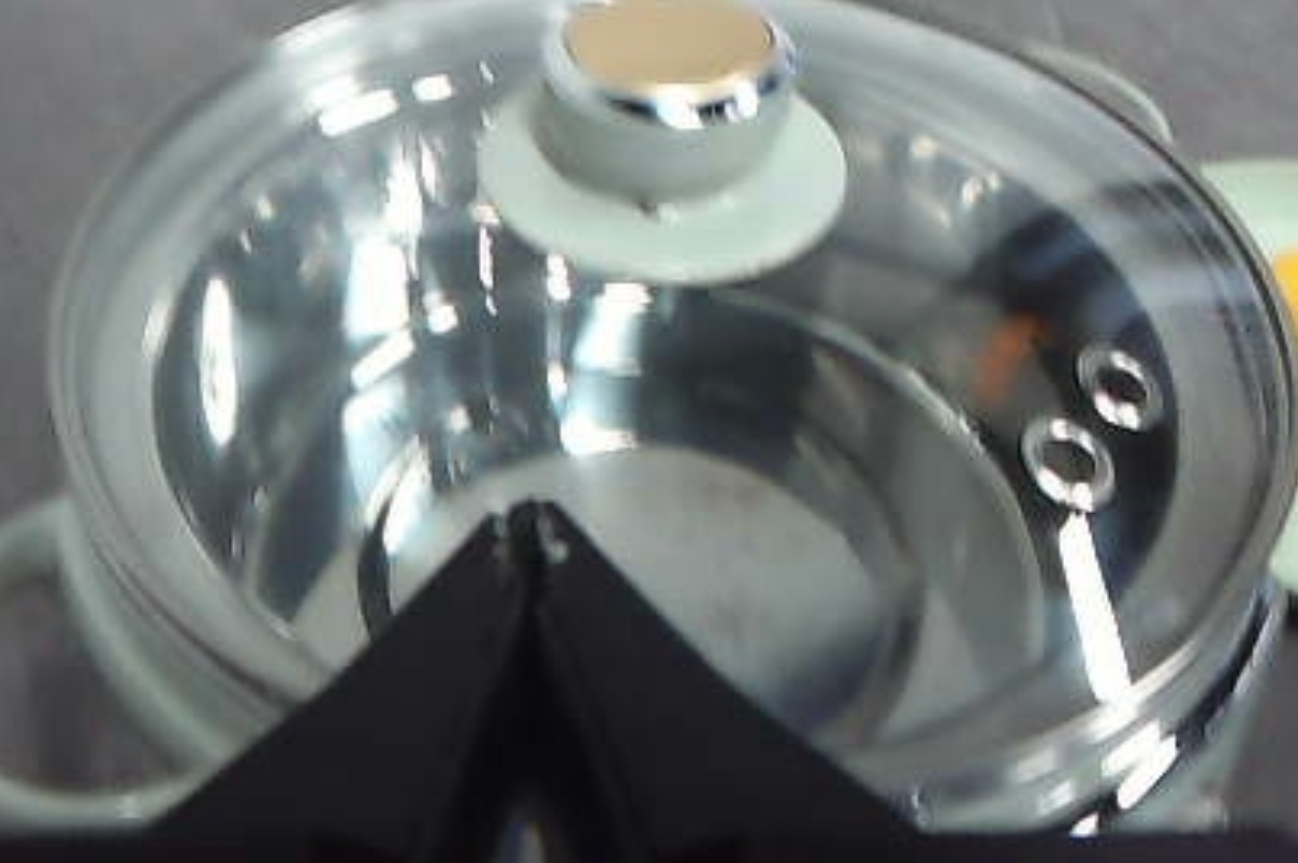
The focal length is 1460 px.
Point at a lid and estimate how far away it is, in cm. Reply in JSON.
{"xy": [942, 445], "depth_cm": 34.1}
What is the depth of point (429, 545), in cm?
35.2
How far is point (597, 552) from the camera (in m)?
0.117
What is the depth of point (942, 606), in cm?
32.0
